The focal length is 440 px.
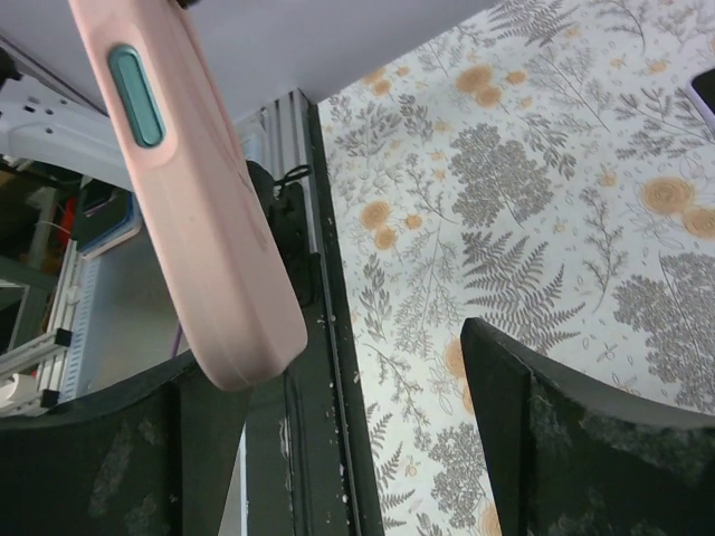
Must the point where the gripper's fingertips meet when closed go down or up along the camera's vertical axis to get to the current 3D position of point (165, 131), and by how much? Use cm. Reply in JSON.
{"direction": "up", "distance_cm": 4.2}

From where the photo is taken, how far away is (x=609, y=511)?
6.4cm

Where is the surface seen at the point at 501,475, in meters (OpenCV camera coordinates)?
(0.034, 0.050, 0.108)

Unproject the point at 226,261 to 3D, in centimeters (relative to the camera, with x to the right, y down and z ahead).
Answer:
(-2.1, -0.2, 6.7)

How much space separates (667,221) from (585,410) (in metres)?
0.403

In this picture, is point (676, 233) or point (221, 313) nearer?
point (221, 313)

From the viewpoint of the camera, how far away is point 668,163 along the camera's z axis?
0.408m

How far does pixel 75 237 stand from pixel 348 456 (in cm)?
72.8

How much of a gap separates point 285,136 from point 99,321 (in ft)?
1.449

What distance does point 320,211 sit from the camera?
0.601m

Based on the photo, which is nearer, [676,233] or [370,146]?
[676,233]

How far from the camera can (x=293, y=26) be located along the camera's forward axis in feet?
2.140

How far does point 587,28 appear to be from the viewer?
515mm

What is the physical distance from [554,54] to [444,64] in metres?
0.146

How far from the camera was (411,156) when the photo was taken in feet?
1.838

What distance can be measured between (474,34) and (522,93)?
145 millimetres

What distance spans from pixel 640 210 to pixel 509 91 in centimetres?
22.2

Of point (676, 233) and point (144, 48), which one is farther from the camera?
point (676, 233)

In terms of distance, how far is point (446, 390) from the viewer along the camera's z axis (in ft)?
1.378

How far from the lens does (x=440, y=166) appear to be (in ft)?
1.745

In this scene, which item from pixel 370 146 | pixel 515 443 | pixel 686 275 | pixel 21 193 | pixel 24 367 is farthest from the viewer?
pixel 21 193

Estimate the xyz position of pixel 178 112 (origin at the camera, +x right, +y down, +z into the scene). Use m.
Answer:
(-0.030, -0.026, 0.071)

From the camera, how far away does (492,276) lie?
0.445 metres

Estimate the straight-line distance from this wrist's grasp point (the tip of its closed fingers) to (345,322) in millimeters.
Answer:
362

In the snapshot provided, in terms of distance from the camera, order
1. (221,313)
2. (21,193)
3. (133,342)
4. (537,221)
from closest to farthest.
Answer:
1. (221,313)
2. (537,221)
3. (133,342)
4. (21,193)

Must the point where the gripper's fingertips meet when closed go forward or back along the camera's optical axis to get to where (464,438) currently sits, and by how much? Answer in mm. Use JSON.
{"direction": "forward", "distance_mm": 246}

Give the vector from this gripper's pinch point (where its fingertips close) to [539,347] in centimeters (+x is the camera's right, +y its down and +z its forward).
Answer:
(16.3, 4.9, 24.7)
